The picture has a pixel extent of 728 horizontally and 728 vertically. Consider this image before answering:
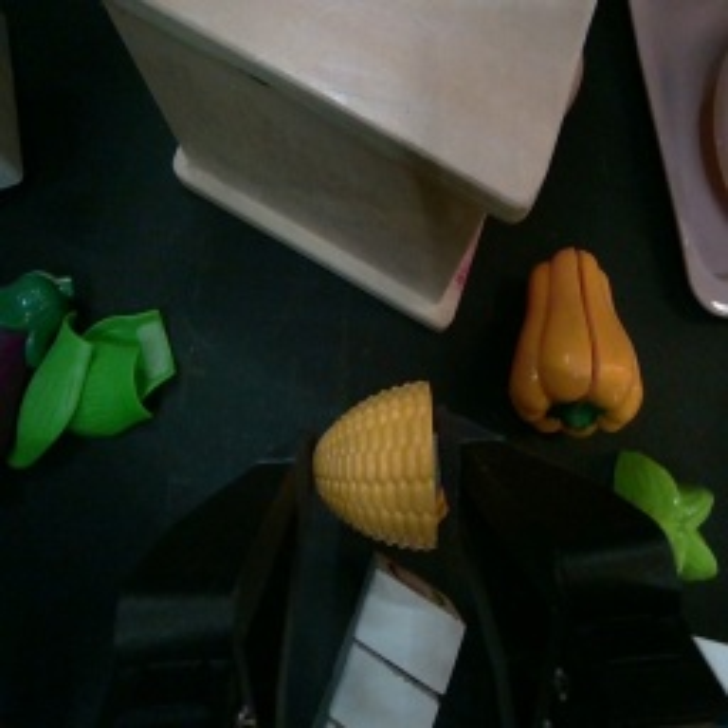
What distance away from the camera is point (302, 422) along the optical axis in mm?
212
